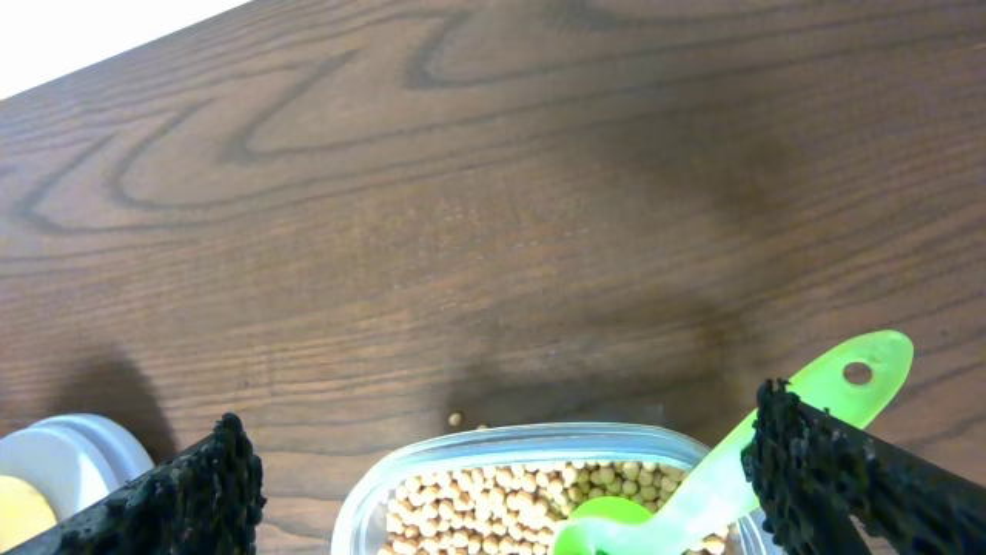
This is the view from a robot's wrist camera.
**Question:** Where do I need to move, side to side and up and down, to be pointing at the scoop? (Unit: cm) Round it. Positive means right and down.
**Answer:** [+4, +8]

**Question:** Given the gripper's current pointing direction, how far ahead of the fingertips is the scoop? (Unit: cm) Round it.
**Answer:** 5

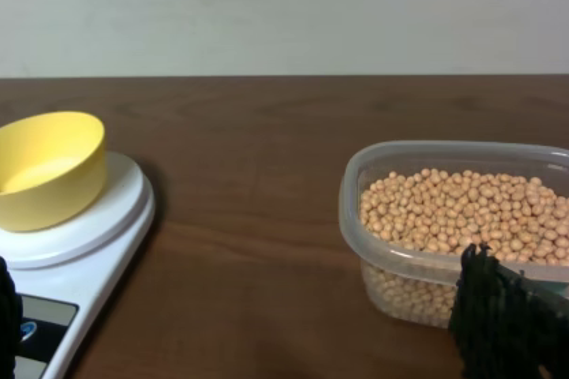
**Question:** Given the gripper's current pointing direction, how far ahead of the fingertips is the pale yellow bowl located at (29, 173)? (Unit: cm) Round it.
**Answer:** 26

